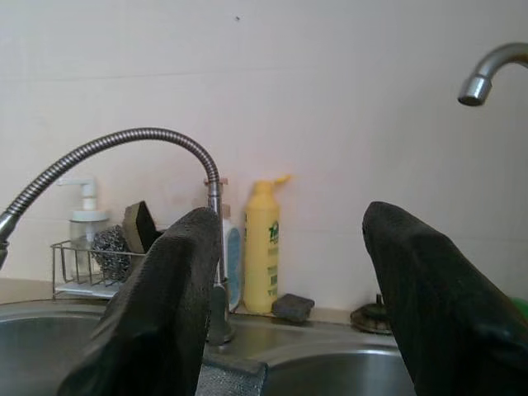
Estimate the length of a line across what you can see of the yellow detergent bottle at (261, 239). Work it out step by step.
Real span: about 19.4 cm
Opposite edges: (254, 314), (268, 180)
Apparent span = sqrt((268 - 254)^2 + (314 - 180)^2) = 135 px
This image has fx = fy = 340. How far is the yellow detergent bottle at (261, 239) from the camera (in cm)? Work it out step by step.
Depth = focal length * real span / apparent span = 340 * 19.4 / 135 = 48.9 cm
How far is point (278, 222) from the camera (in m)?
0.505
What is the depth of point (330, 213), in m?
0.502
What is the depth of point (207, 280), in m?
0.080
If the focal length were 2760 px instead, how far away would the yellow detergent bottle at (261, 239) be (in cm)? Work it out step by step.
Depth = focal length * real span / apparent span = 2760 * 19.4 / 135 = 396.6 cm
